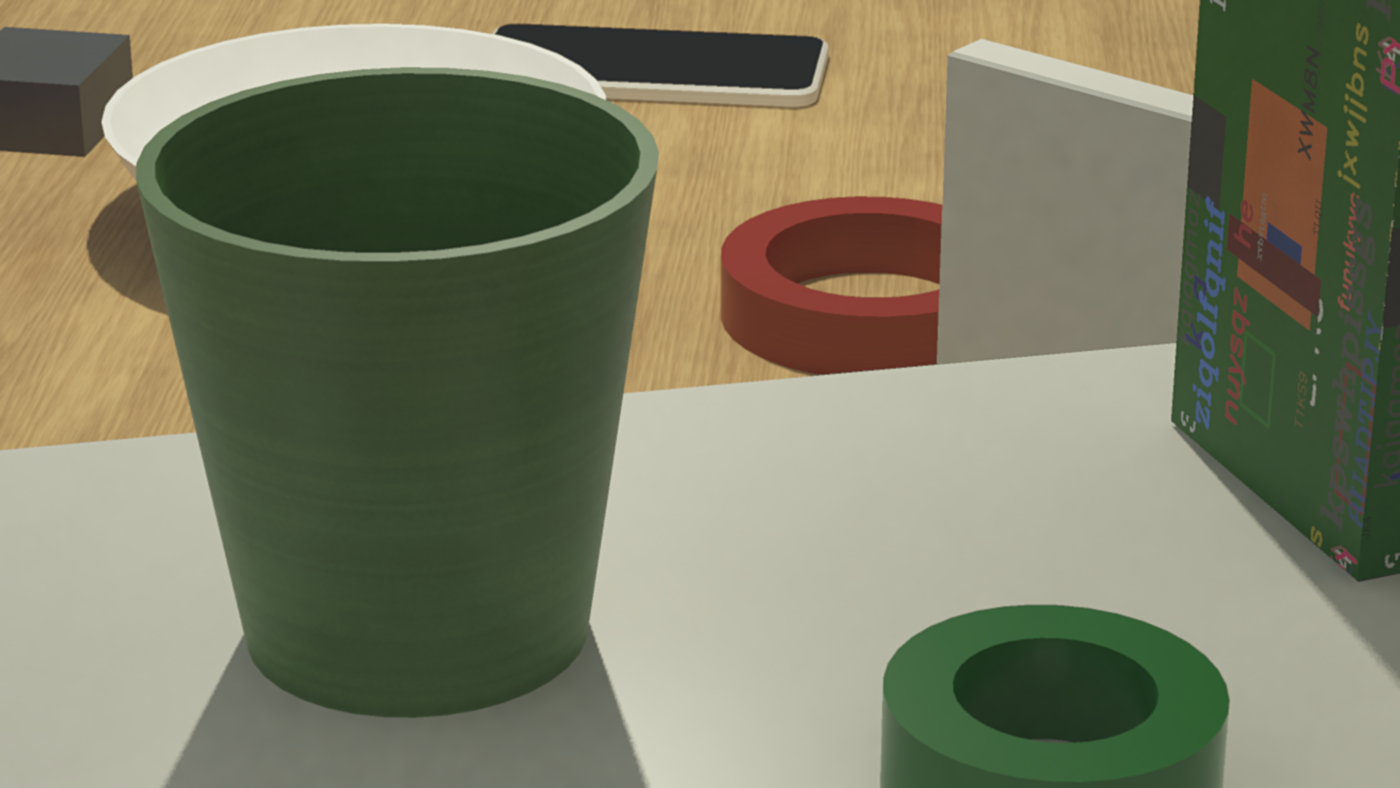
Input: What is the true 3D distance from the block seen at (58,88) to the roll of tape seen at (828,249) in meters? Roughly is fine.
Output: 0.3 metres.
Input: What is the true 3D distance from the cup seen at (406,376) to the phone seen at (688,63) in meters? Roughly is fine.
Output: 0.9 metres.
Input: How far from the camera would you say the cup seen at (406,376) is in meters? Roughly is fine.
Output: 0.5 metres.
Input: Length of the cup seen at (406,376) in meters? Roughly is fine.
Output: 0.1 metres.
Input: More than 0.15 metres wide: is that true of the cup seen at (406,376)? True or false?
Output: False.
